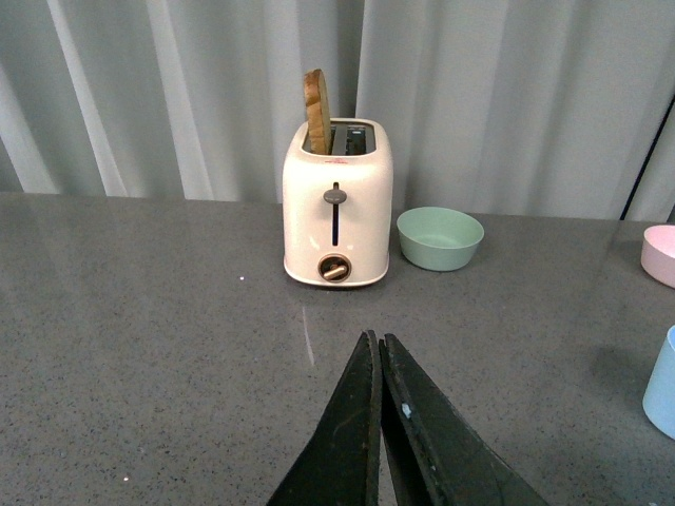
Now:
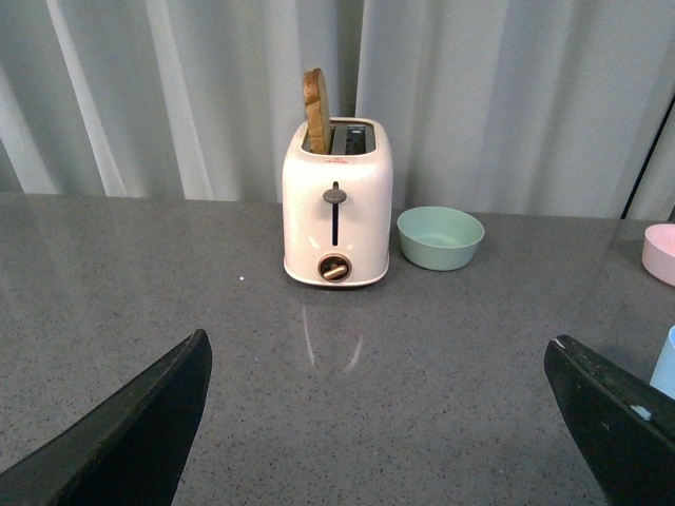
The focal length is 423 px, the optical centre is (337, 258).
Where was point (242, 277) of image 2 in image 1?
[242, 277]
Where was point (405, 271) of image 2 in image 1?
[405, 271]
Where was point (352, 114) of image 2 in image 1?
[353, 115]
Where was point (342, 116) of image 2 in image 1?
[342, 117]
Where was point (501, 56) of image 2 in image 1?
[501, 57]
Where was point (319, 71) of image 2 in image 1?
[319, 71]
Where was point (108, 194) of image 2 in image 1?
[108, 194]
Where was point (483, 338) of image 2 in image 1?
[483, 339]
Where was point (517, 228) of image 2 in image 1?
[516, 228]
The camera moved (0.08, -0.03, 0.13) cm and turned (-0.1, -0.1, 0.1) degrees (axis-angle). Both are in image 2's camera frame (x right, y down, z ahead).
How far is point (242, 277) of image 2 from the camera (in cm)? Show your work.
Same point in image 1: (242, 277)
Lens distortion: small
Corrected for the turn = (242, 277) rotated by (0.1, 0.1, -0.1) degrees = (243, 276)
Shift in x = 243 - 242 = 1 px, too small to triangulate
Depth ≈ 55.7 cm
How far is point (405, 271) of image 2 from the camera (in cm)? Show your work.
Same point in image 1: (405, 271)
Lens distortion: small
Corrected for the turn = (405, 271) rotated by (0.1, 0.1, -0.1) degrees = (406, 270)
Shift in x = 406 - 405 = 1 px, too small to triangulate
Depth ≈ 57.3 cm
